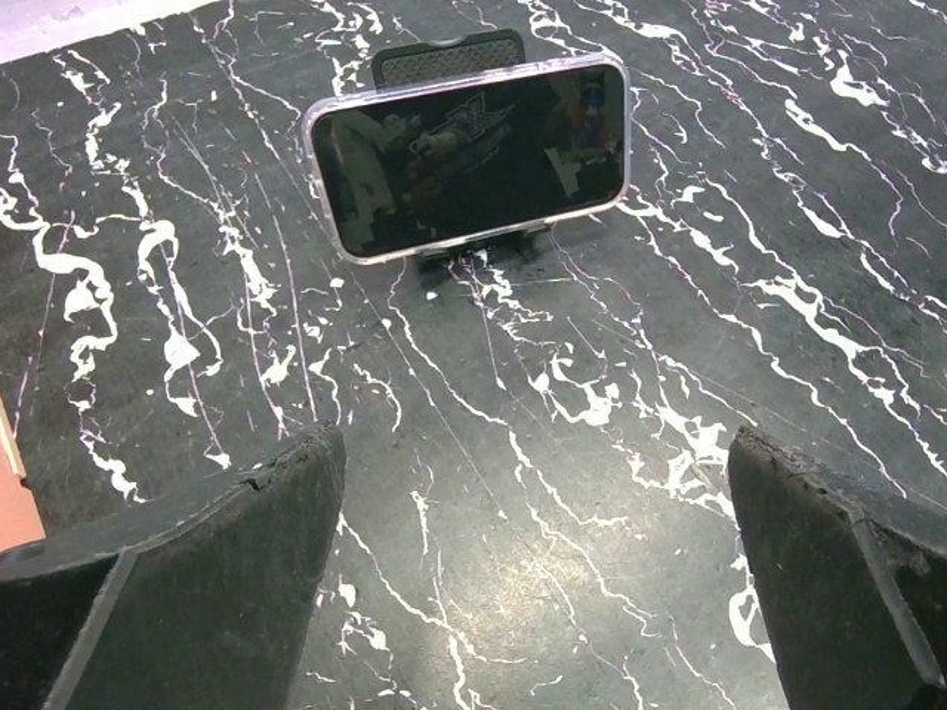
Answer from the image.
| the black stand at (x=450, y=56) from gripper fingertips | 7.9 in |
